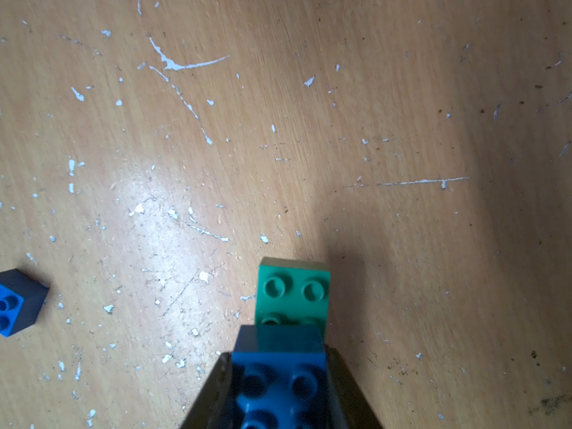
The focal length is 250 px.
1. From the jaws, how far left or right is the green brick? A rough figure will do. Tell me briefly.
Should be 1 cm to the right.
2. How much more must the gripper move forward for its fingers to be level with the green brick? A rough figure will do. Tell me briefly.
2 cm along the approach axis.
